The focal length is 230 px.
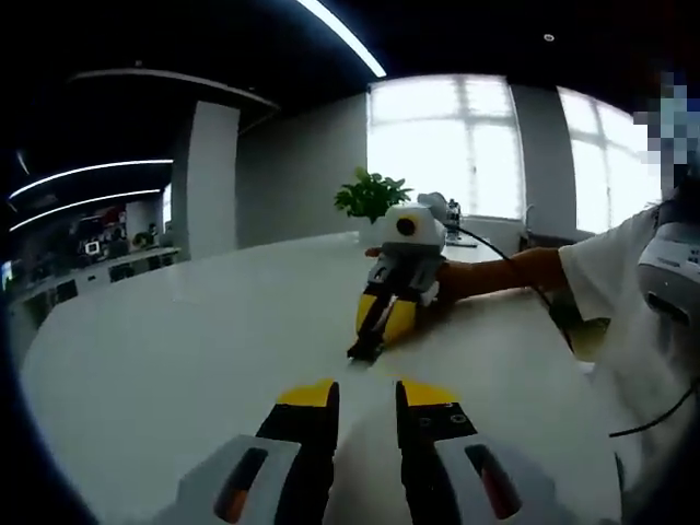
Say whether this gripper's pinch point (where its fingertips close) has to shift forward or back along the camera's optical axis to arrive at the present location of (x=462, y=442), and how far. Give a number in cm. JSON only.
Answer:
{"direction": "back", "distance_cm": 7.0}

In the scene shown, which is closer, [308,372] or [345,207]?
[308,372]

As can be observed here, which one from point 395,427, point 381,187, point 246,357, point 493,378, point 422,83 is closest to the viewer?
point 395,427

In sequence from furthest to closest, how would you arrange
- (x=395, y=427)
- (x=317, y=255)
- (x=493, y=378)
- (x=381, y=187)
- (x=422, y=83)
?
(x=422, y=83), (x=381, y=187), (x=317, y=255), (x=493, y=378), (x=395, y=427)

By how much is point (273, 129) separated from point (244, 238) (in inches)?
71.20

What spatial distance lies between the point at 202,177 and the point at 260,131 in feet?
4.476

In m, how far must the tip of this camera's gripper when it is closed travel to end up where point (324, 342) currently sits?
0.123

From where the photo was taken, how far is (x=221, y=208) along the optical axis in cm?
241.2

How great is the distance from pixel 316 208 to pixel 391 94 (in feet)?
5.606

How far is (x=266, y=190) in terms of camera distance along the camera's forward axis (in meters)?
3.033

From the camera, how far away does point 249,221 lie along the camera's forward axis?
10.863 ft

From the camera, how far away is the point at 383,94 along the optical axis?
2.119 m

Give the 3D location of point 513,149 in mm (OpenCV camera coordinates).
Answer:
(1595, -1326, 1754)

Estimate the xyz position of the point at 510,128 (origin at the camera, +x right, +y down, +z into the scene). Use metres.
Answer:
(1.581, -1.563, 1.689)

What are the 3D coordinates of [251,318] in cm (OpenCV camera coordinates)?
(-15.3, 5.9, 29.6)

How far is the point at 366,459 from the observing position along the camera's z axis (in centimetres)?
10.4

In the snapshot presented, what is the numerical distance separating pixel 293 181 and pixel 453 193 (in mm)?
1998

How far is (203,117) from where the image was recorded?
5.915 ft

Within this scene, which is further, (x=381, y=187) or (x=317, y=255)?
(x=381, y=187)

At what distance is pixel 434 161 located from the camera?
2150 millimetres

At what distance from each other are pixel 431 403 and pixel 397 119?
9.155 feet

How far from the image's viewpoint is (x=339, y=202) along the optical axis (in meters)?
1.110

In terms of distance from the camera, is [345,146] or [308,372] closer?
[308,372]

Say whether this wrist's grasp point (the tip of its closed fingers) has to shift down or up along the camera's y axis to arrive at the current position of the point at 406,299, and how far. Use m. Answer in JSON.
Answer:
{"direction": "up", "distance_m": 0.027}

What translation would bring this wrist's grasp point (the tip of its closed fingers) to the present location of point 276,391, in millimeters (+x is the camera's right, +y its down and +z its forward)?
(-65, 42, 38)

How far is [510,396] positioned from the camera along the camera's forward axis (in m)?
0.137

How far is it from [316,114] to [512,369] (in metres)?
3.218
